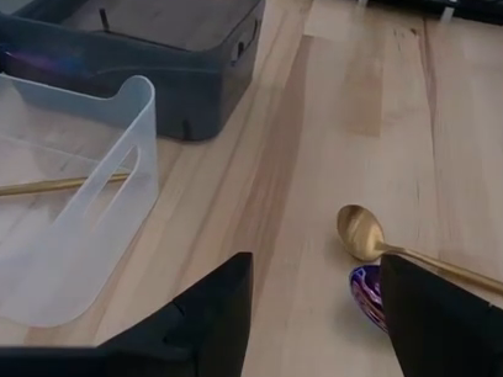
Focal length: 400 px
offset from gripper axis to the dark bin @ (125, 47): Left by 12.0 cm, up by 6.5 cm.
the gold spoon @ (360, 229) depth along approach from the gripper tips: 14.1 cm.
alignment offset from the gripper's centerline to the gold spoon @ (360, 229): Right by 3.6 cm, down by 4.6 cm.
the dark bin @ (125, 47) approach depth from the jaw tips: 19.0 cm.
